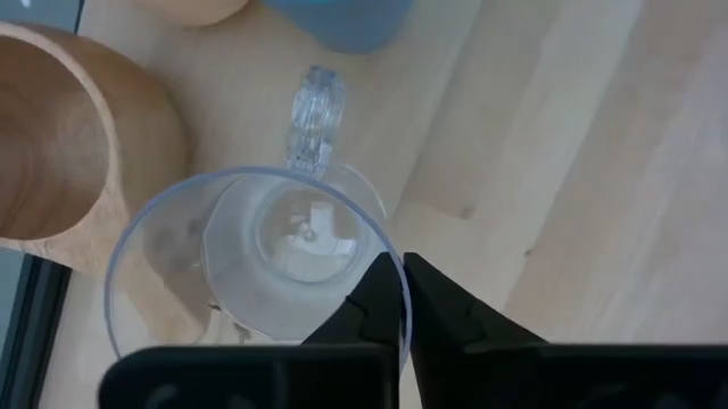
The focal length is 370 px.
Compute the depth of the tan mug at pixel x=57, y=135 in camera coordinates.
Somewhere near 189 mm.
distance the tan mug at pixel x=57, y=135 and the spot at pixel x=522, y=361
Roughly 239 mm in a straight line.
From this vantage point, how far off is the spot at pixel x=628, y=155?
Close to 234 mm.
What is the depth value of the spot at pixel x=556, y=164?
Estimated at 236 mm.
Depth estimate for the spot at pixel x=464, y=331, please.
I'd estimate 62 mm.
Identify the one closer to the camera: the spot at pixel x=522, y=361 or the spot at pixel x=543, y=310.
Looks like the spot at pixel x=522, y=361.
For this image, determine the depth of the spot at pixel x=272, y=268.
Somewhere near 147 mm.
